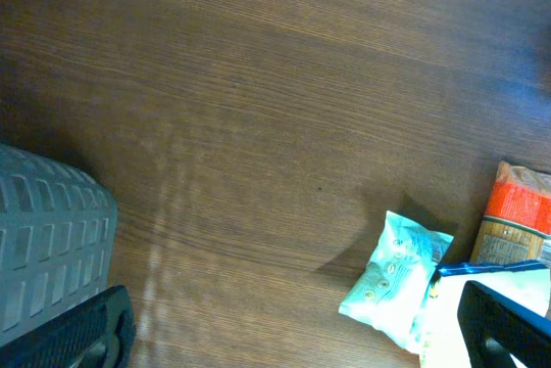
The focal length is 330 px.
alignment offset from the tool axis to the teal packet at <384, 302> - 9 centimetres right, 18 centimetres down.
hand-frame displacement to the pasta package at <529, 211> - 25 centimetres right, 11 centimetres down, 23 centimetres forward.
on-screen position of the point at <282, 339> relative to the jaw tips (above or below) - Below.
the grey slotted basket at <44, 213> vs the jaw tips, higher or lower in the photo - Higher.
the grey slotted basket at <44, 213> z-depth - 22 centimetres.
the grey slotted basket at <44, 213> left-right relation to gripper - Left.
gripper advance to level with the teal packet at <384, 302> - 18 centimetres.
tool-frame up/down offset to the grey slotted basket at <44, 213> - 4 centimetres down.
